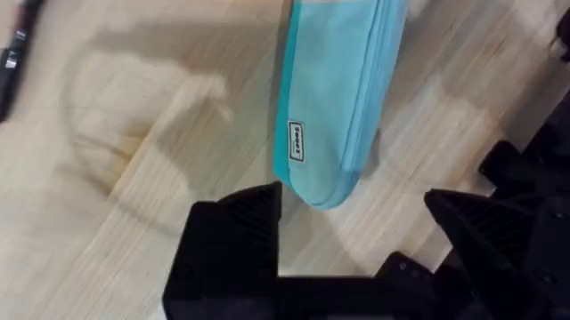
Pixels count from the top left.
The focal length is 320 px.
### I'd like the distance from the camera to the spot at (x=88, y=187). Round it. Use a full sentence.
The spot at (x=88, y=187) lies at roughly 0.28 m from the camera.

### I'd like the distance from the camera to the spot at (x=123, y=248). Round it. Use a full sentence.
The spot at (x=123, y=248) lies at roughly 0.30 m from the camera.

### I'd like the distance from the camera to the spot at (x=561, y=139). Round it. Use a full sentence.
The spot at (x=561, y=139) lies at roughly 0.37 m from the camera.

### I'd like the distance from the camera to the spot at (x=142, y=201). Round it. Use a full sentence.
The spot at (x=142, y=201) lies at roughly 0.29 m from the camera.

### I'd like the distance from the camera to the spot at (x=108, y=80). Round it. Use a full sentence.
The spot at (x=108, y=80) lies at roughly 0.26 m from the camera.

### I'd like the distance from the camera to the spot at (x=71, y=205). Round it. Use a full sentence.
The spot at (x=71, y=205) lies at roughly 0.28 m from the camera.

